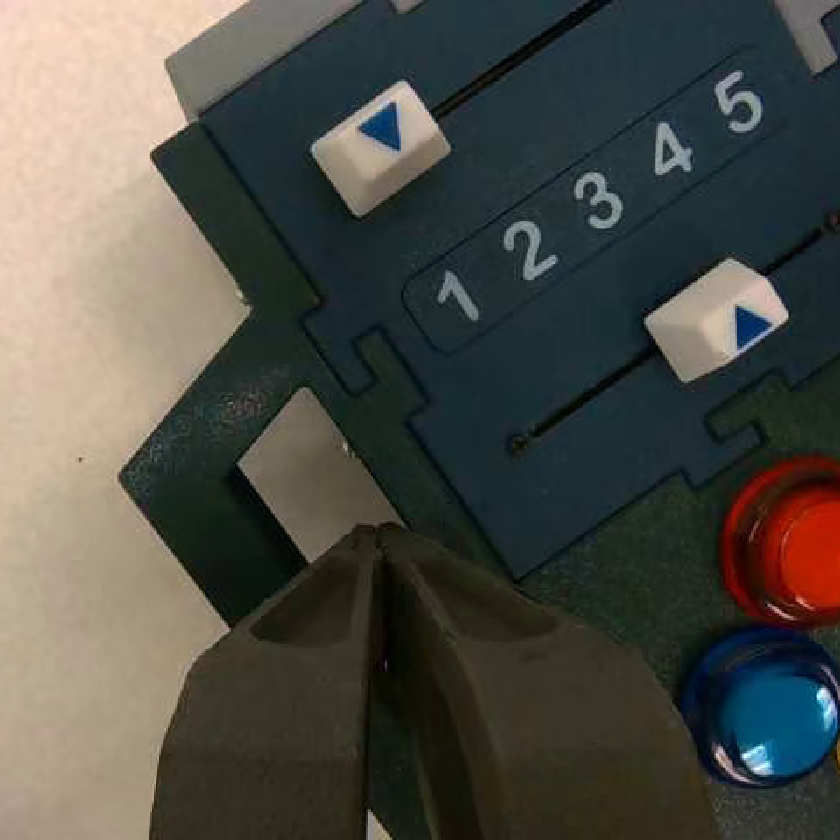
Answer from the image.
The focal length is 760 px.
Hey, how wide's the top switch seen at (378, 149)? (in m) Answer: 0.017
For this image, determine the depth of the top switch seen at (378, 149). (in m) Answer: 0.113
